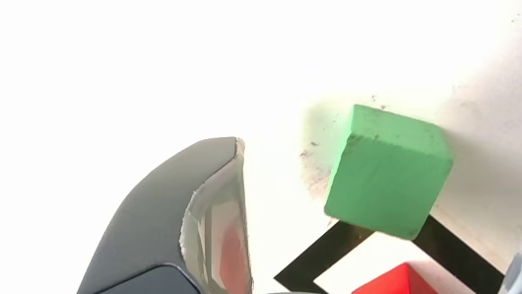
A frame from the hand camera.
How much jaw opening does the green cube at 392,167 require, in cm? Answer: Around 4.1 cm.
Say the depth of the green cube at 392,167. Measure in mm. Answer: Around 149 mm.
